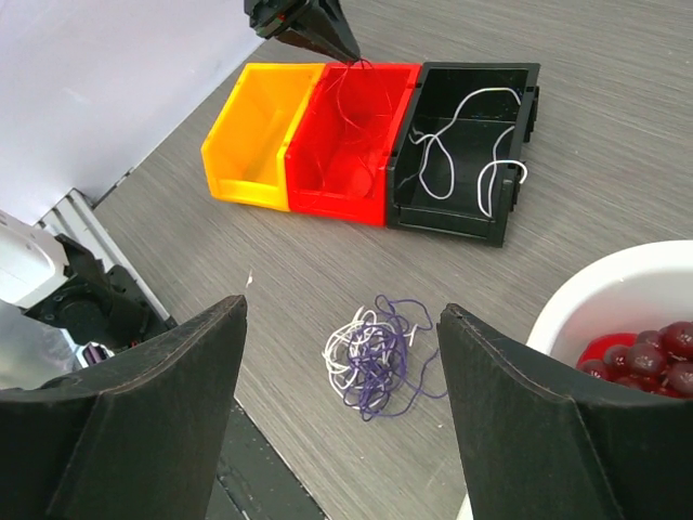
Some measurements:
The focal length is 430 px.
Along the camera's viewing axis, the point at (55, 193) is 0.676 meters out.
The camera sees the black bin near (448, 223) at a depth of 0.416 meters.
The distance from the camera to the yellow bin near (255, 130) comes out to 0.567 meters.
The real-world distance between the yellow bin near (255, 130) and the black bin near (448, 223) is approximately 0.303 meters.
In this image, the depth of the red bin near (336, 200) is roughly 0.462 meters.
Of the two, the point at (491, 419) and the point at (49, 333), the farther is the point at (49, 333).
